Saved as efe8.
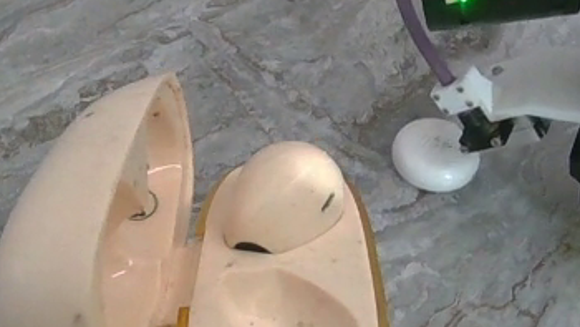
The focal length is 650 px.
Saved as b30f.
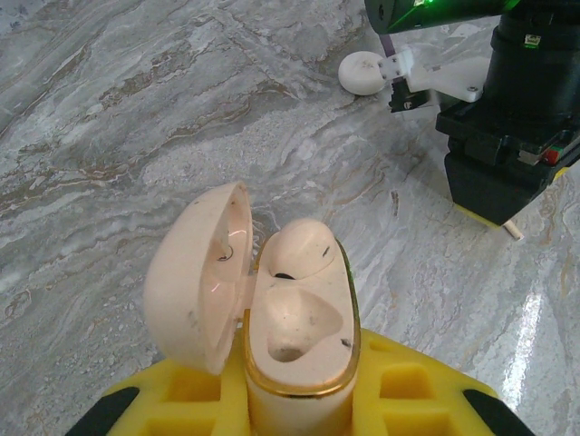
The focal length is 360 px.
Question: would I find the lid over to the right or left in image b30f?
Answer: Left

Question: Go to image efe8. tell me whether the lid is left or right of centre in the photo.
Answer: Left

